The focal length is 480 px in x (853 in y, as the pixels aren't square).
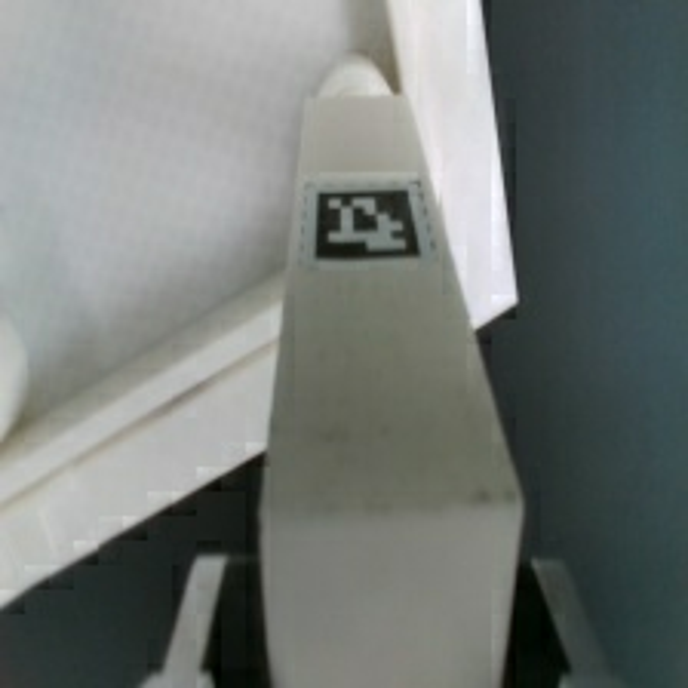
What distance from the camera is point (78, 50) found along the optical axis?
182 mm

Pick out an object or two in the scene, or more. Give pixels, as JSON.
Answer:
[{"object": "black-on-white tag", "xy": [370, 222]}, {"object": "off-white leg", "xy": [385, 462]}]

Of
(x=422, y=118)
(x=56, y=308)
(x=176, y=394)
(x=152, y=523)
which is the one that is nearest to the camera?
(x=422, y=118)

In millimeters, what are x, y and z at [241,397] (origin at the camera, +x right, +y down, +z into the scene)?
(-41, 13, 184)

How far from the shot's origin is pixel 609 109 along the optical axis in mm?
191

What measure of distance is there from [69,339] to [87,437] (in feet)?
0.114

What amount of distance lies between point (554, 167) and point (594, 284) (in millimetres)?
35

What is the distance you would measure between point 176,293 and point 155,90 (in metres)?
0.046

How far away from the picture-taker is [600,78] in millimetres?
188

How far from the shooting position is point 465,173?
0.547ft

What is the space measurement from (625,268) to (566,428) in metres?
0.046

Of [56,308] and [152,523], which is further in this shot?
[152,523]

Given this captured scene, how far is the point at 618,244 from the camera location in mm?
203

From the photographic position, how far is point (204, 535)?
0.232 metres

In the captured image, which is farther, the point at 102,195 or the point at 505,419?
the point at 505,419

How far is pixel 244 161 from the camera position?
191 millimetres

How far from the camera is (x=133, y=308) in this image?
0.670ft

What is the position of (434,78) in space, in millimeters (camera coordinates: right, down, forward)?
(28, -48, 160)
